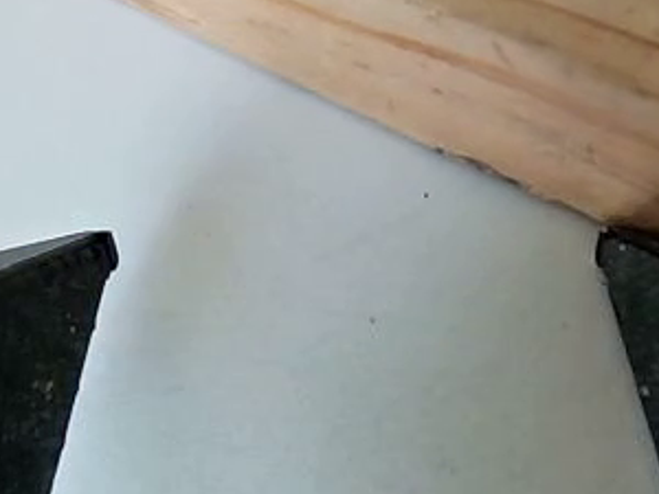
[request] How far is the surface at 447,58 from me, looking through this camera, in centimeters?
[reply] The depth is 9.0 cm.
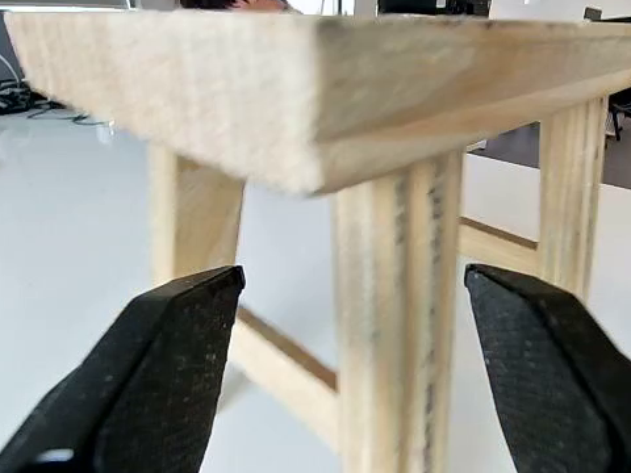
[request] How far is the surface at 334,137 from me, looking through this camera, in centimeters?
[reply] The depth is 6.1 cm.
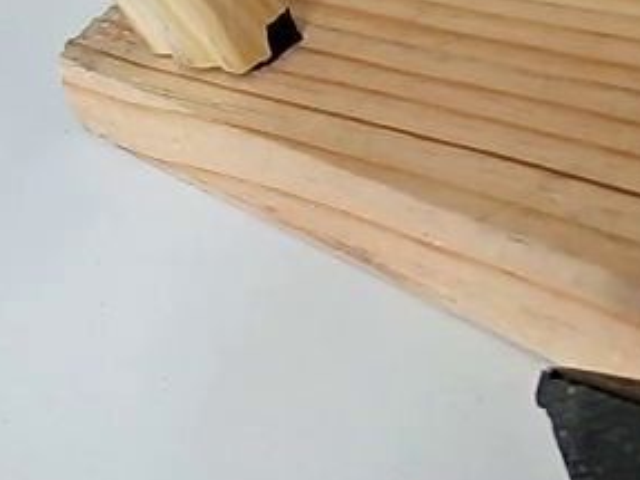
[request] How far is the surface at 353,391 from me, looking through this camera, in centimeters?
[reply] The depth is 13.7 cm.
